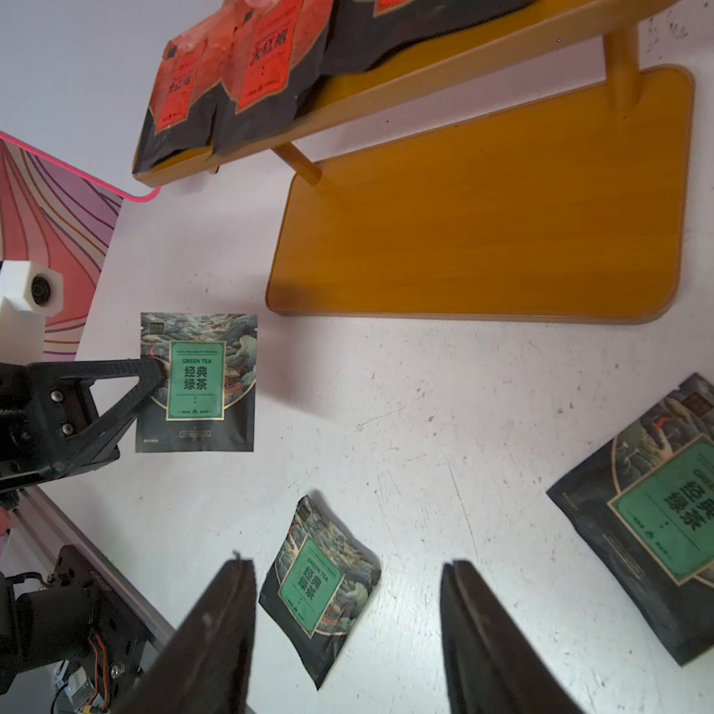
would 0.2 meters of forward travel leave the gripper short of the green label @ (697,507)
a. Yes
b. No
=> b.
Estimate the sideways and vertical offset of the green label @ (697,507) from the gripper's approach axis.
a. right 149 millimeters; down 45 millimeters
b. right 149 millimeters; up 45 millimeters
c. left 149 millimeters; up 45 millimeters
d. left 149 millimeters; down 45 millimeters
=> a.
